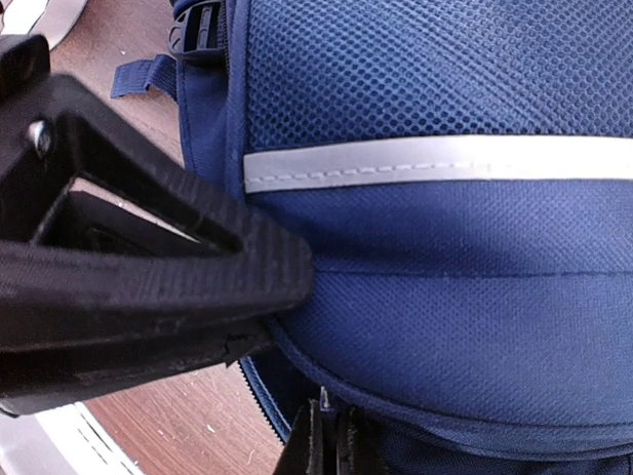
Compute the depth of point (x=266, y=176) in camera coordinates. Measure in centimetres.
7.8 centimeters
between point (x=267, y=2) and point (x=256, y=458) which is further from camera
point (x=256, y=458)
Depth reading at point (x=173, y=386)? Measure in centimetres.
21.4 centimeters
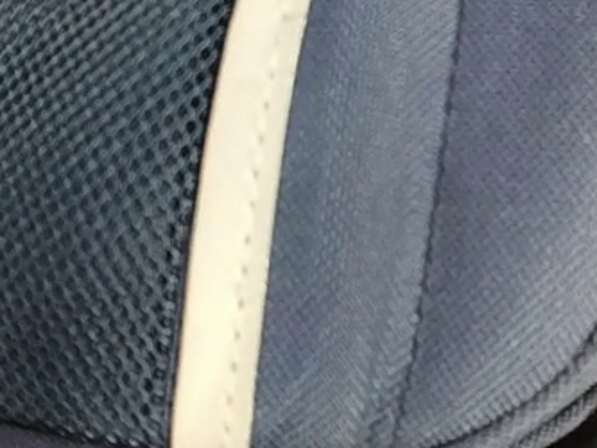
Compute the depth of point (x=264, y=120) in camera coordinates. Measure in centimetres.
6.5 centimeters
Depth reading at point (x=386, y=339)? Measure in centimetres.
6.4 centimeters
